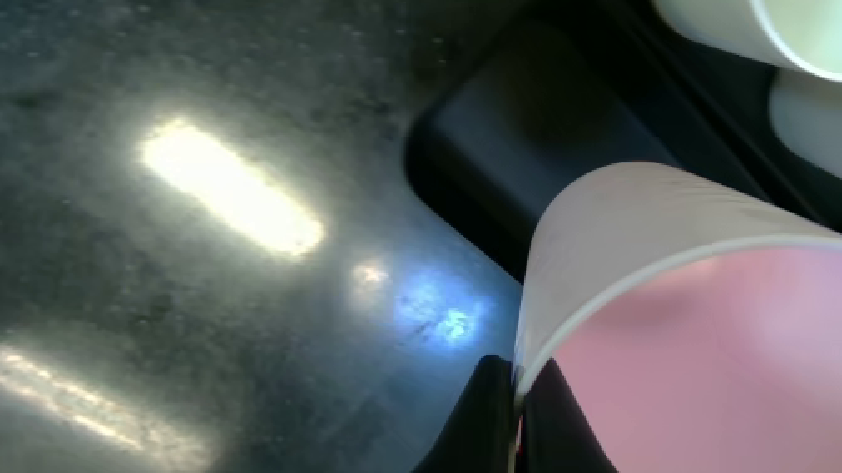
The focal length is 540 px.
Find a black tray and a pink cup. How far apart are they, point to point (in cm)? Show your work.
Black tray: pixel (563, 105), depth ≈ 22.4 cm
Pink cup: pixel (774, 358), depth ≈ 13.2 cm
Gap in the image plane ≈ 9.1 cm
Depth gap = 22.4 − 13.2 = 9.2 cm
Total distance = √(gap in the image plane² + depth gap²) = √(9.1² + 9.2²) = 12.9 cm
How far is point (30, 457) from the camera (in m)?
0.221
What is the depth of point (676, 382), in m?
0.144
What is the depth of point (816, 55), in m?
0.149
